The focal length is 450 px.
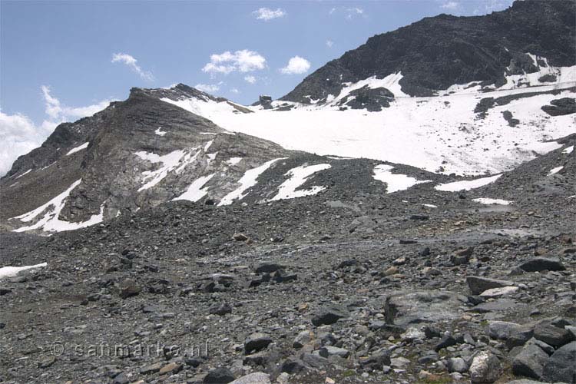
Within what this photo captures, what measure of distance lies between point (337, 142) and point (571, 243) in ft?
166

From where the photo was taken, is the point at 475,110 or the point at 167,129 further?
the point at 475,110

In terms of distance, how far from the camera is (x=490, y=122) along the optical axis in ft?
219

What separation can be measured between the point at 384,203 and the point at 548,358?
1867 cm

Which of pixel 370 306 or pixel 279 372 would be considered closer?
pixel 279 372

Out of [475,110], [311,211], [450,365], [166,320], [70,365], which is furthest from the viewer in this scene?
[475,110]

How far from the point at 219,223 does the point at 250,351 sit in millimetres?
15075

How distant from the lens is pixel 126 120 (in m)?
61.8

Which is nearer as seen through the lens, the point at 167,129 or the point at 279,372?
the point at 279,372

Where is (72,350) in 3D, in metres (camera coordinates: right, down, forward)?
(-4.75, 3.50, 9.88)

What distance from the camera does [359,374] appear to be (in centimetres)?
609

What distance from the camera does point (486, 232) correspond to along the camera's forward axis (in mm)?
16250

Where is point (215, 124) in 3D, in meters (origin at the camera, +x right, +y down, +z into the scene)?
(-10.11, -9.47, 62.47)

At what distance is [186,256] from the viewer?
62.9 ft

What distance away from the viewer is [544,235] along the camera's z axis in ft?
47.8

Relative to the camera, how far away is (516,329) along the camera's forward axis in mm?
6332

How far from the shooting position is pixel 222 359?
788 centimetres

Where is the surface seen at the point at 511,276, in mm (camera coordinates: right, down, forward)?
(4732, 1800, 9508)

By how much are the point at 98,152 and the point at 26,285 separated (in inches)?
1859

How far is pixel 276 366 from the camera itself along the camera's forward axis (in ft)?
22.2

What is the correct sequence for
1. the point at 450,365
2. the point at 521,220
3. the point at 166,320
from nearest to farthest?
the point at 450,365
the point at 166,320
the point at 521,220

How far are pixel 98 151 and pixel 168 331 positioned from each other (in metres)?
55.0

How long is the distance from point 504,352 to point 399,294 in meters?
2.70
